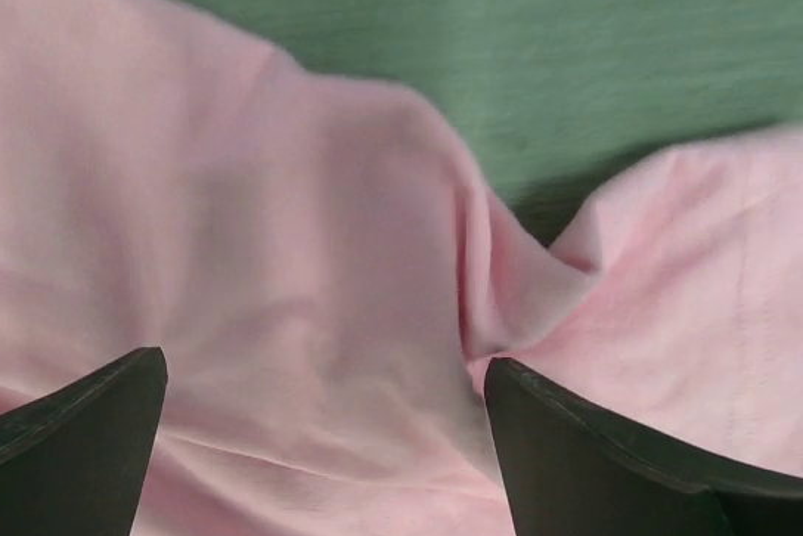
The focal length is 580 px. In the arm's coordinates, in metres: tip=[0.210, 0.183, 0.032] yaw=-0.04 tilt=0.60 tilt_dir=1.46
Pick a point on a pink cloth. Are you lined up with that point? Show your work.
Pink cloth: at (102, 174)
Spot straight below the gripper: (321, 363)
Error right in the image ≈ -0.055 m
Error up in the image ≈ 0.050 m
Image right, in the arm's axes = (cos(yaw), sin(yaw)) = (cos(-0.04), sin(-0.04)) = (0.999, -0.040)
Image up, in the arm's axes = (-sin(yaw), cos(yaw)) = (0.040, 0.999)
Move = error right × image right + error up × image up = -0.055 × (0.999, -0.040) + 0.050 × (0.040, 0.999) = (-0.053, 0.052) m
New position = tip + move = (0.210, 0.183) + (-0.053, 0.052) = (0.157, 0.235) m
Length of the move = √((-0.053)² + 0.052²) = 0.074 m
Lined up (within 0.02 m)? 0.074 ≥ 0.02, so no
